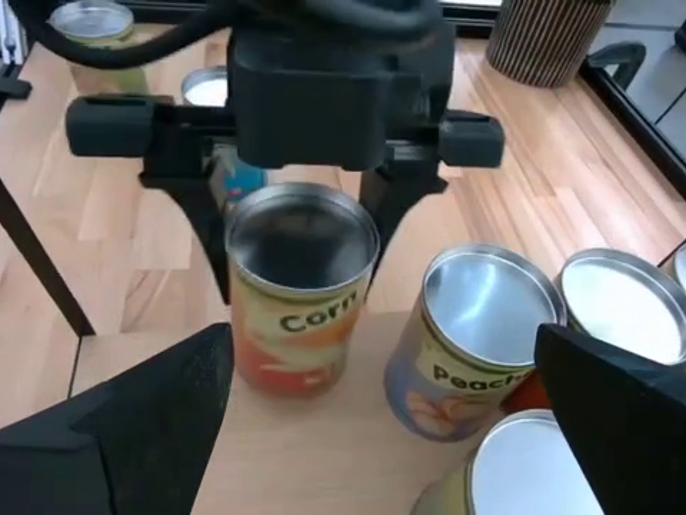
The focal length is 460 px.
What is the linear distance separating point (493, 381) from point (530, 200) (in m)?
0.322

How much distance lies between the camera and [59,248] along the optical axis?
0.376 m

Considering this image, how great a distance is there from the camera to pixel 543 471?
167mm

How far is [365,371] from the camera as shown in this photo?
0.290 meters

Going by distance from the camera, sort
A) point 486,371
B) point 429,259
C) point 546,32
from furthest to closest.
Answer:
point 546,32, point 429,259, point 486,371

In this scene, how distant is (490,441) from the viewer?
173mm

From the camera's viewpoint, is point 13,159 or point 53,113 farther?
point 53,113

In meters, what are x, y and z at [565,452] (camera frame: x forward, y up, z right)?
(0.173, -0.074, 0.084)

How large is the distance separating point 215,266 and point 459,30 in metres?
0.624

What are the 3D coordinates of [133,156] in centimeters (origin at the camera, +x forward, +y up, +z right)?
(18.1, 3.9, -8.1)

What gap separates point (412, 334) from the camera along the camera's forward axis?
0.233 metres

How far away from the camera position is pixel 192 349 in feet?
0.292

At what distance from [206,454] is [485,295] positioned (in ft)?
0.530

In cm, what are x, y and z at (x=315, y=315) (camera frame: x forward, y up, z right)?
(19.5, -2.4, -1.2)

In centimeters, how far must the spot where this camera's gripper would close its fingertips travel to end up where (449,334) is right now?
10.1

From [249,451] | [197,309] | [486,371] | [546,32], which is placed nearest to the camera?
[486,371]

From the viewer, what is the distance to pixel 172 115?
0.191 metres

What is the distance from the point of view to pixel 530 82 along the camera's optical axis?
2.052 ft

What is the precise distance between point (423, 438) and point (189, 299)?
0.202 m

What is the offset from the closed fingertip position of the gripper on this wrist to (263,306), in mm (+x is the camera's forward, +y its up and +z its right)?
(85, -1, -45)

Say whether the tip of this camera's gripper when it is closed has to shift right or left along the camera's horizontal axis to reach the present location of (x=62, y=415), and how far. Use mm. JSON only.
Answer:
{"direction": "left", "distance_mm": 51}

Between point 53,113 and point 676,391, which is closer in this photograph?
point 676,391

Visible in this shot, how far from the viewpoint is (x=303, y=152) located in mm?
141

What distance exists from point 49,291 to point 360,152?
19.8cm

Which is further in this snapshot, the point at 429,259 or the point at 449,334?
the point at 429,259

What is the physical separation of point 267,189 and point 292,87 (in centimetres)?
9.2

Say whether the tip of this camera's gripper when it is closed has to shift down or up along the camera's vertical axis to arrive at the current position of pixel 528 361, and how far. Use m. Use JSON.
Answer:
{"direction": "down", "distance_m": 0.025}
